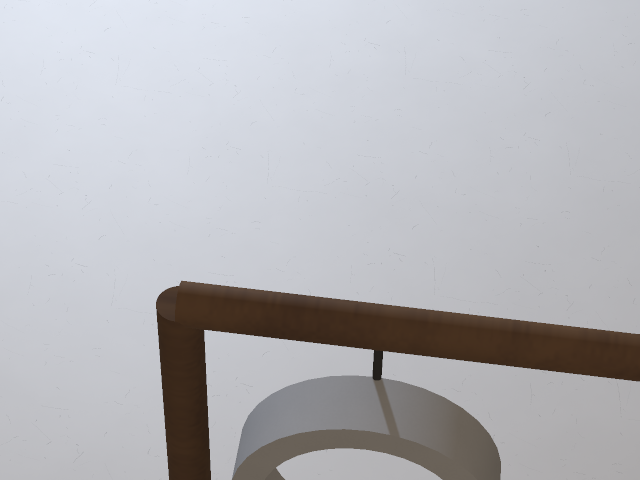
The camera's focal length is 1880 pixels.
Quick one: depth of the spot at 536,362? Report lengths in centimeters. Round it. Number only.
Answer: 63
Quick one: depth of the spot at 565,284? Report lengths in centimeters. Round it. Number only.
Answer: 128
Quick one: depth of the spot at 318,438? Report lengths in centimeters. Round it. Number only.
Answer: 66
